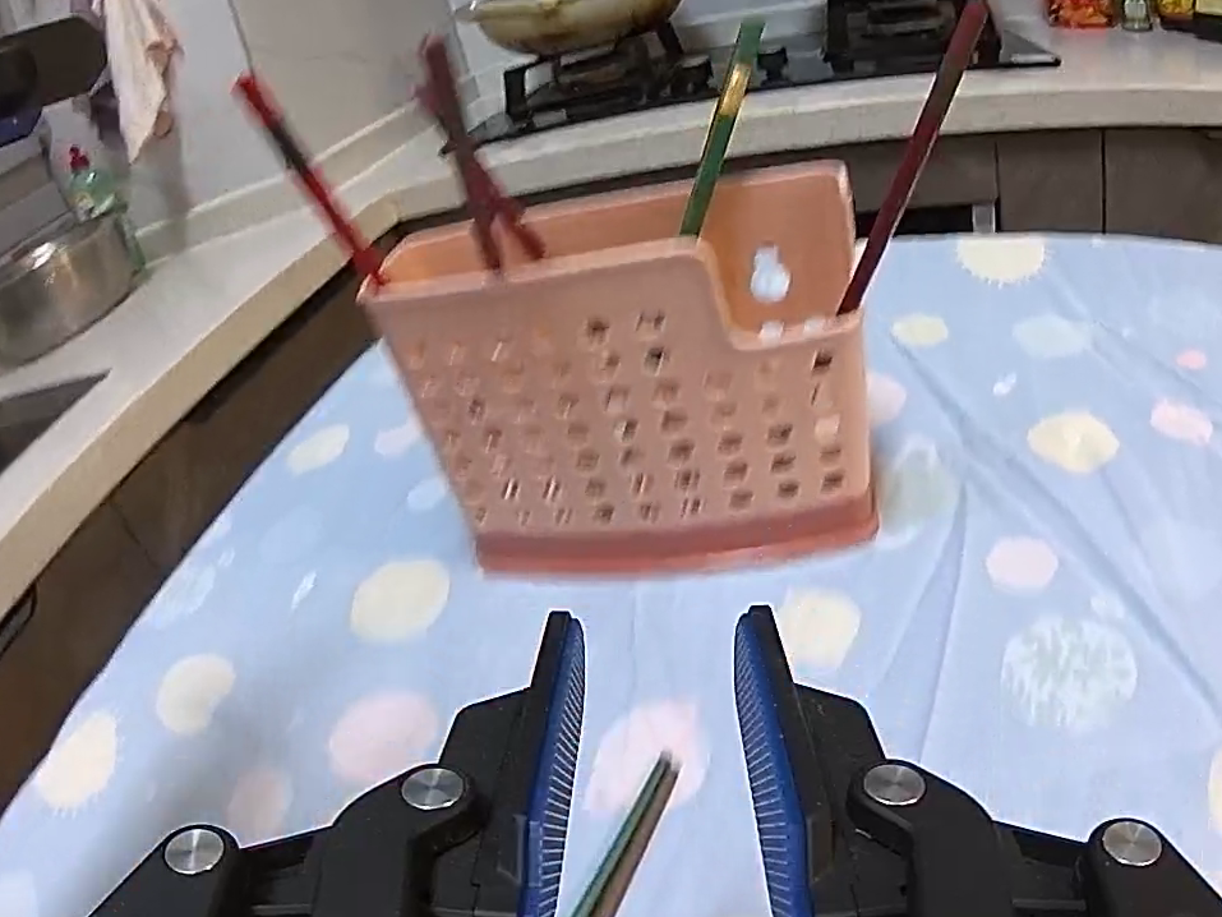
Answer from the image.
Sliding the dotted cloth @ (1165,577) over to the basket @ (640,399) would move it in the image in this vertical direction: up.
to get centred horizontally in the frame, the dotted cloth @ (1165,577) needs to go left.
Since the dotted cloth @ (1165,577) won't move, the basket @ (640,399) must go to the right in the image to meet it.
